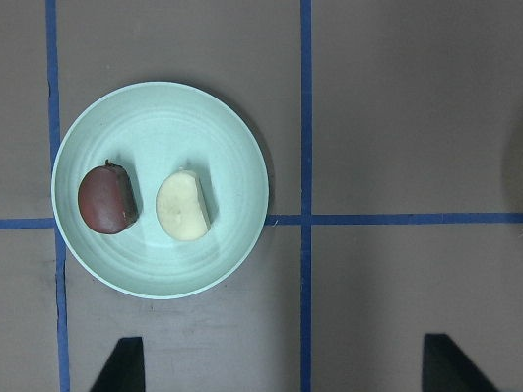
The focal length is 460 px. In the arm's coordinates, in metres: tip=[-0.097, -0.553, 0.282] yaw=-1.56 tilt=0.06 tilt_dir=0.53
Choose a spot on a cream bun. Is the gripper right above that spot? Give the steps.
Cream bun: pixel (183, 205)
Where the gripper would land: (266, 225)
Error right in the picture ≈ -0.074 m
Error up in the picture ≈ 0.025 m
Picture right, in the arm's axes = (cos(yaw), sin(yaw)) = (cos(-1.56), sin(-1.56)) = (0.011, -1.000)
Picture up, in the arm's axes = (-sin(yaw), cos(yaw)) = (1.000, 0.011)
Move = error right × picture right + error up × picture up = -0.074 × (0.011, -1.000) + 0.025 × (1.000, 0.011) = (0.024, 0.074) m
Goal = tip + move = (-0.097, -0.553) + (0.024, 0.074) = (-0.073, -0.479) m
Length of the move = √(0.024² + 0.074²) = 0.078 m
Lined up (within 0.02 m)? 0.078 ≥ 0.02, so no
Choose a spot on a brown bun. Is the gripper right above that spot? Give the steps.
Brown bun: pixel (105, 199)
Where the gripper would land: (266, 225)
Error right in the picture ≈ -0.143 m
Error up in the picture ≈ 0.031 m
Picture right, in the arm's axes = (cos(yaw), sin(yaw)) = (cos(-1.56), sin(-1.56)) = (0.011, -1.000)
Picture up, in the arm's axes = (-sin(yaw), cos(yaw)) = (1.000, 0.011)
Move = error right × picture right + error up × picture up = -0.143 × (0.011, -1.000) + 0.031 × (1.000, 0.011) = (0.029, 0.143) m
Goal = tip + move = (-0.097, -0.553) + (0.029, 0.143) = (-0.068, -0.410) m
Length of the move = √(0.029² + 0.143²) = 0.146 m
Lined up (within 0.02 m)? 0.146 ≥ 0.02, so no
